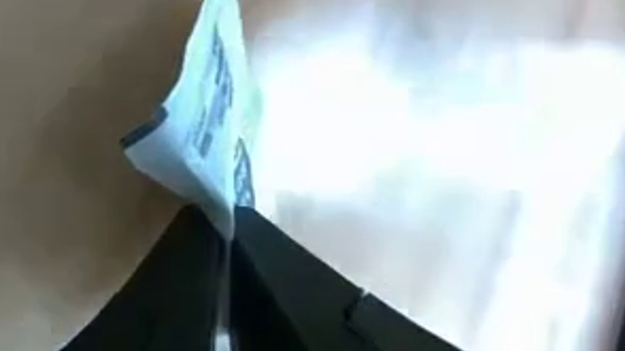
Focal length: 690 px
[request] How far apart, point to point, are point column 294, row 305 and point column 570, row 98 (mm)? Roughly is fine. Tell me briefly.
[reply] I get 274 mm.
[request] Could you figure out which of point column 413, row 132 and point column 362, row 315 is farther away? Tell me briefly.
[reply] That would be point column 413, row 132.
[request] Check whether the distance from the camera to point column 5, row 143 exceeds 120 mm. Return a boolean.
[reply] false
